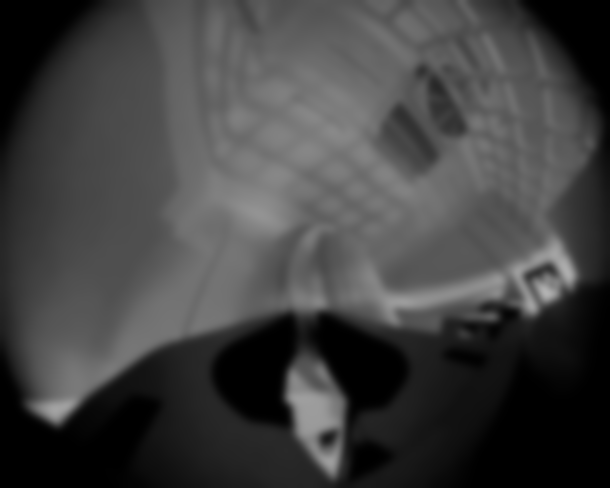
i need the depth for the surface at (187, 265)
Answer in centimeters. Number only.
9.3
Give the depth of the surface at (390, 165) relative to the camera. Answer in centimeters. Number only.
13.8
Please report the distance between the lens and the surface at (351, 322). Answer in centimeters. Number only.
7.8
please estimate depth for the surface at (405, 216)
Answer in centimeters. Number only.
18.5
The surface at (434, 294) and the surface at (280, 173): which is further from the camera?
surface at (434, 294)
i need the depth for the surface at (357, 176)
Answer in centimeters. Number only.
14.7
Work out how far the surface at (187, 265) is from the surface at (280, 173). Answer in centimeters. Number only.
12.1
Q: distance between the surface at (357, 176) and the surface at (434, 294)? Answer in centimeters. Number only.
23.1
